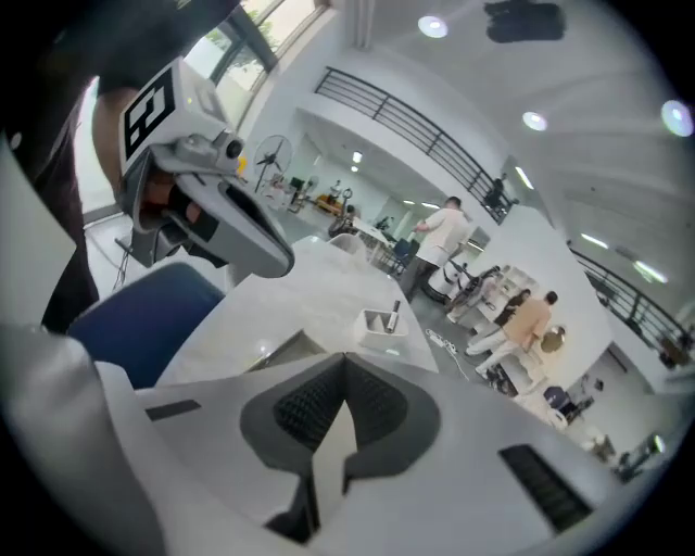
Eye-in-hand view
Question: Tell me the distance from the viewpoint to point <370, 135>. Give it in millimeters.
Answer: Looks like 2865 mm.

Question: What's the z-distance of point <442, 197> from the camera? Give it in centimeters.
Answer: That's 366.5 cm.

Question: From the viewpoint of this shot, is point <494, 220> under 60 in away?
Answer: no

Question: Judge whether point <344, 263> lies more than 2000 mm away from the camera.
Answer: no

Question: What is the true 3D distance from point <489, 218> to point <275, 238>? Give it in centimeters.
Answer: That's roughly 528.7 cm.

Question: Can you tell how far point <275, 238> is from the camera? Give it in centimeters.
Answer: 13.4 cm, roughly.

